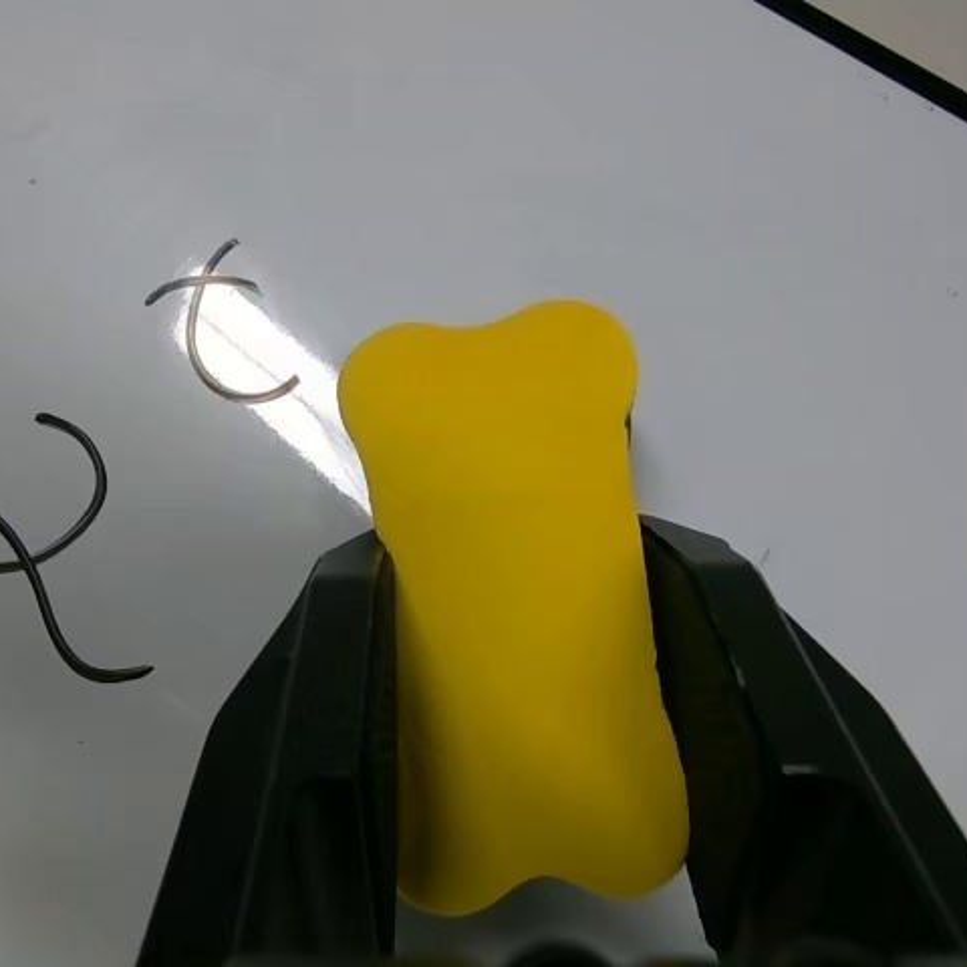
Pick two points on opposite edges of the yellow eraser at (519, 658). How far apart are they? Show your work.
True span: about 6.1 cm
Opposite edges: (482, 325), (544, 875)
Span in pixels = sqrt((544 - 482)^2 + (875 - 325)^2) = 553 px
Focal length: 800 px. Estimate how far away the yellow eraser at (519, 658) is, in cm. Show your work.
Depth = focal length * true span / span in pixels = 800 * 6.1 / 553 = 8.8 cm
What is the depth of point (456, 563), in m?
0.085
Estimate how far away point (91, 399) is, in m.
0.124
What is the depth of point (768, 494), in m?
0.117
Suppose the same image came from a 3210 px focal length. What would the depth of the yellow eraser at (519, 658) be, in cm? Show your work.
Depth = focal length * true span / span in pixels = 3210 * 6.1 / 553 = 35.4 cm
